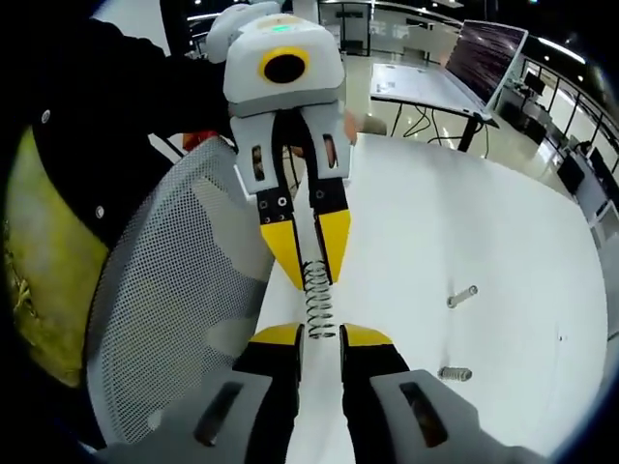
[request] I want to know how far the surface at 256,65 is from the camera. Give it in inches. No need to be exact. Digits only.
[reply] 3
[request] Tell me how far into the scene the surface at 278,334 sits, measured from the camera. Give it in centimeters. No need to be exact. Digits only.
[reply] 9
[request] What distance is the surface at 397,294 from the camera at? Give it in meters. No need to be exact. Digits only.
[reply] 0.25
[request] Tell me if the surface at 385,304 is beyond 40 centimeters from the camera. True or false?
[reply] False
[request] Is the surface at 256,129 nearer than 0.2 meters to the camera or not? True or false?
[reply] True
